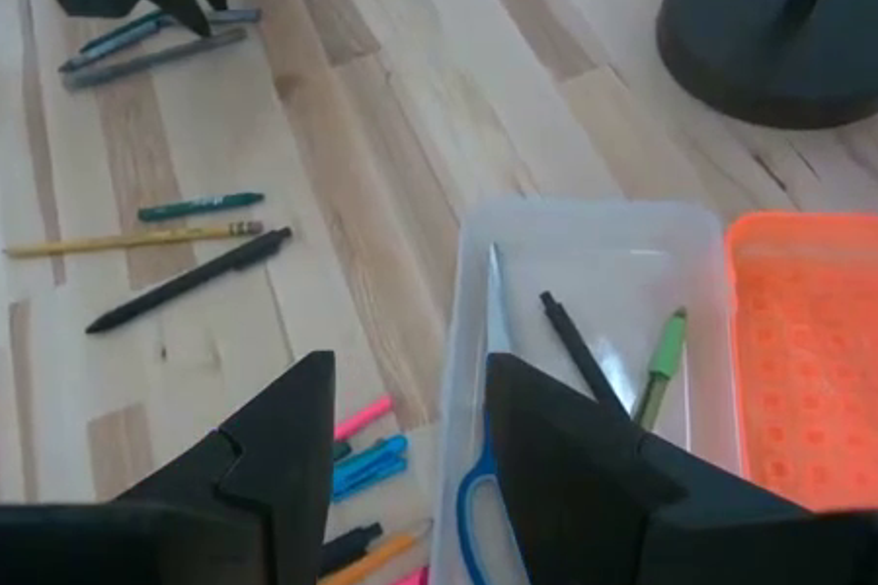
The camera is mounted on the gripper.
Q1. Which side of the green pen at [662, 359] are the gripper jaws on in the image, right or left?
A1. left

Q2. As pictured, are the gripper fingers to the right or the left of the black pen at [580, 346]?
A2. left

